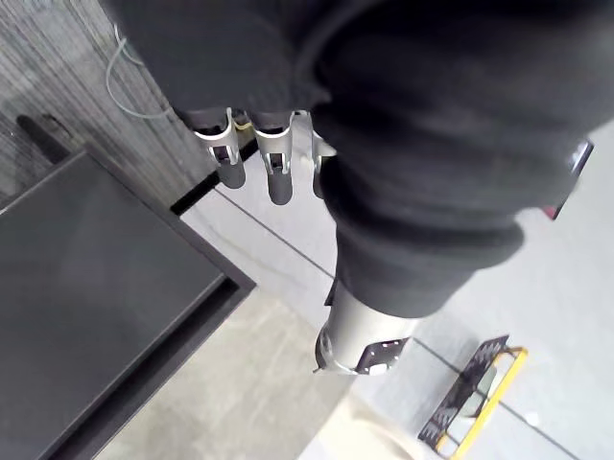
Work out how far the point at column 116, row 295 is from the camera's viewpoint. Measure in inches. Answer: ~12.1 inches
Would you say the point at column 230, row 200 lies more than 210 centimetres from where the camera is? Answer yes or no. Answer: no
